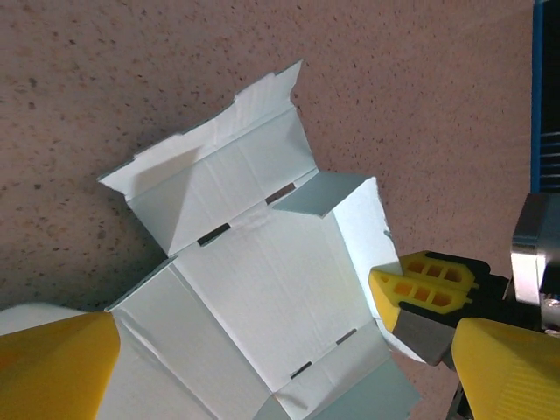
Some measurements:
What is the distance between the camera and the paper box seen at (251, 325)?
a) 372mm
b) 224mm
Answer: b
Follow the gripper's pointing line: does it get within 50mm of the paper box?
a) Yes
b) No
Answer: b
